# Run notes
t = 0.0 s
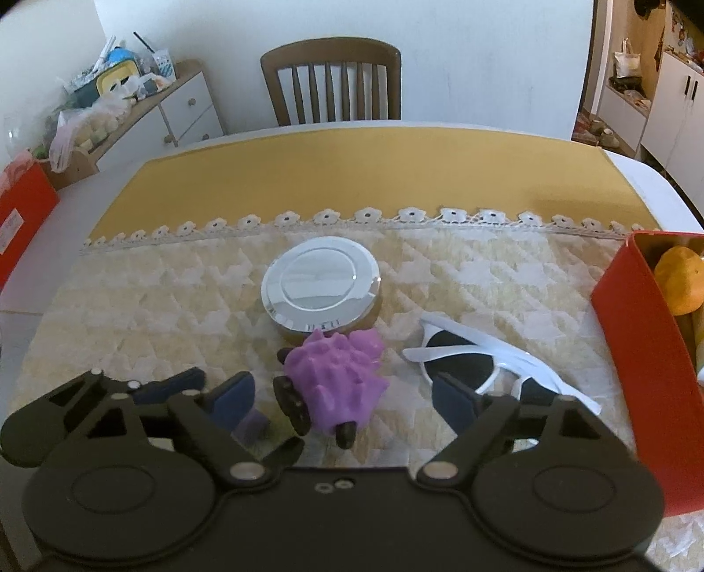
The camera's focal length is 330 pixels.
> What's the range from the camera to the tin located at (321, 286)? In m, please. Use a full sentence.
The depth of the tin located at (321, 286) is 0.198 m.
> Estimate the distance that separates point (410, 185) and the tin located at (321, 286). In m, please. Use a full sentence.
Between point (410, 185) and the tin located at (321, 286), the distance is 0.148 m.
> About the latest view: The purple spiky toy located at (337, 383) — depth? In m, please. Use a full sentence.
Along the camera's viewing axis, the purple spiky toy located at (337, 383) is 0.143 m out.
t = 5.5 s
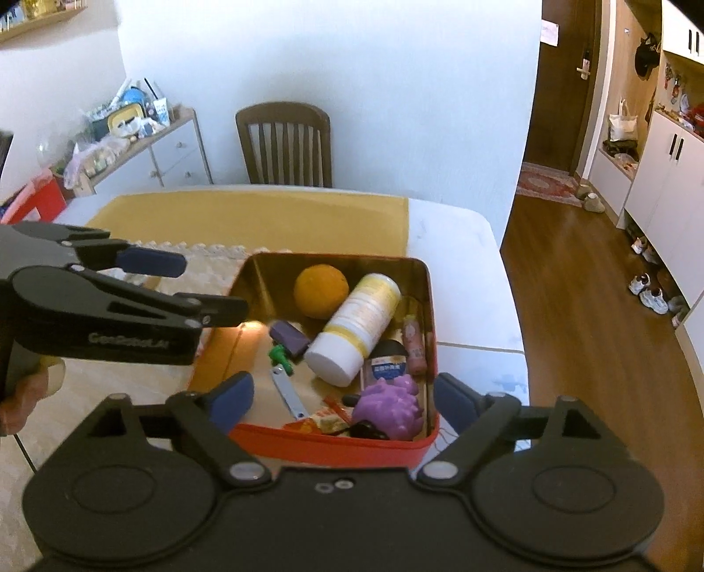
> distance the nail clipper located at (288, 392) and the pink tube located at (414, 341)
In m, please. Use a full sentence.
The actual distance between the nail clipper located at (288, 392) and the pink tube located at (414, 341) is close to 0.119 m.
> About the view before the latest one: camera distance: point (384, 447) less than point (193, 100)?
yes
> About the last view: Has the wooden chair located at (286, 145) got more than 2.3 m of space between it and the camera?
no
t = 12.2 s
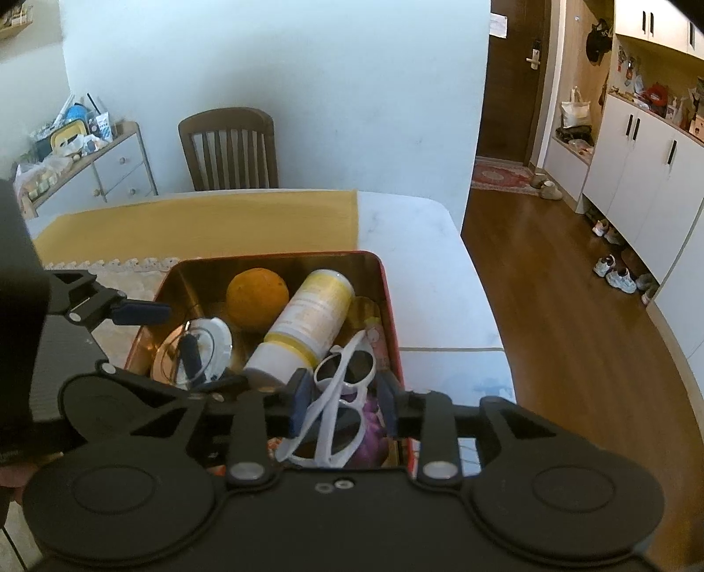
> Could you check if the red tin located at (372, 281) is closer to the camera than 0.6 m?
yes
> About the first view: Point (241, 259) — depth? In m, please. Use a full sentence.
The distance from the camera to point (241, 259) is 0.254 m.
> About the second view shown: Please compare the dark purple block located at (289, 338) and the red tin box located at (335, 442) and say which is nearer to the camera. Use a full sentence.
Between the dark purple block located at (289, 338) and the red tin box located at (335, 442), the one more in the foreground is the red tin box.
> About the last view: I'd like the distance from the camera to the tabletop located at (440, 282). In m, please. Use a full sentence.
The camera sees the tabletop located at (440, 282) at a depth of 0.332 m.
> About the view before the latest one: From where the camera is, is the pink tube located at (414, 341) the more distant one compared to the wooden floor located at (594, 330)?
no
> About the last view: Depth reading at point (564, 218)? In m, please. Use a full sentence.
The z-distance from the camera to point (564, 218) is 1.885 m.
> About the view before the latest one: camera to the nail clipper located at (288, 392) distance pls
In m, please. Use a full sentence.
The nail clipper located at (288, 392) sits 0.267 m from the camera.
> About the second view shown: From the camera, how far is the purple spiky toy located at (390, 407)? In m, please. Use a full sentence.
The camera sees the purple spiky toy located at (390, 407) at a depth of 0.214 m.
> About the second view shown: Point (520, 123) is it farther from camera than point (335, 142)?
no
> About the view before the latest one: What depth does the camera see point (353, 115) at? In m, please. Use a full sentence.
The z-distance from the camera to point (353, 115) is 1.031 m.
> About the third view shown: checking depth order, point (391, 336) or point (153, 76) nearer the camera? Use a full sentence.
Of point (391, 336) and point (153, 76), the shallower in depth is point (391, 336).
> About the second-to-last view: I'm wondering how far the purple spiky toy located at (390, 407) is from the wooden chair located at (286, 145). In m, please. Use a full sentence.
Taking depth into account, the wooden chair located at (286, 145) and the purple spiky toy located at (390, 407) are 1.136 m apart.
